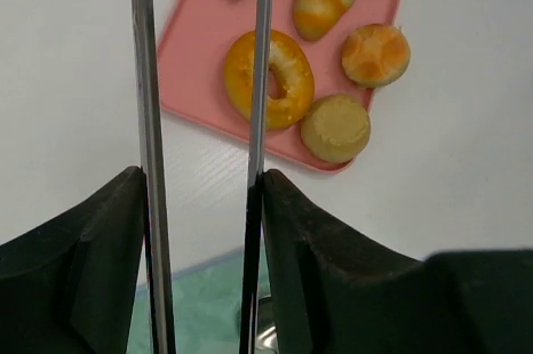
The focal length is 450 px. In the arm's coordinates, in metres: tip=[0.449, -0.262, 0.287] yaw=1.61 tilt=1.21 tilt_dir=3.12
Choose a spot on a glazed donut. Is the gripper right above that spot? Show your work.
Glazed donut: pixel (288, 62)
Spot straight below the gripper: (169, 232)
Gap right in the picture ≈ 0.105 m
Gap up in the picture ≈ 0.153 m
Picture right, in the arm's axes = (cos(yaw), sin(yaw)) = (cos(1.61), sin(1.61)) = (-0.039, 0.999)
Picture up, in the arm's axes = (-sin(yaw), cos(yaw)) = (-0.999, -0.039)
Move = gap right × picture right + gap up × picture up = 0.105 × (-0.039, 0.999) + 0.153 × (-0.999, -0.039) = (-0.157, 0.099) m
Goal = tip + move = (0.449, -0.262) + (-0.157, 0.099) = (0.292, -0.163) m
Length of the move = √((-0.157)² + 0.099²) = 0.186 m
Lined up (within 0.02 m)? 0.186 ≥ 0.02, so no
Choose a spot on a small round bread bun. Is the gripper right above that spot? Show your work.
Small round bread bun: pixel (336, 125)
Spot straight below the gripper: (169, 232)
Gap right in the picture ≈ 0.147 m
Gap up in the picture ≈ 0.093 m
Picture right, in the arm's axes = (cos(yaw), sin(yaw)) = (cos(1.61), sin(1.61)) = (-0.039, 0.999)
Picture up, in the arm's axes = (-sin(yaw), cos(yaw)) = (-0.999, -0.039)
Move = gap right × picture right + gap up × picture up = 0.147 × (-0.039, 0.999) + 0.093 × (-0.999, -0.039) = (-0.099, 0.143) m
Goal = tip + move = (0.449, -0.262) + (-0.099, 0.143) = (0.350, -0.119) m
Length of the move = √((-0.099)² + 0.143²) = 0.174 m
Lined up (within 0.02 m)? 0.174 ≥ 0.02, so no
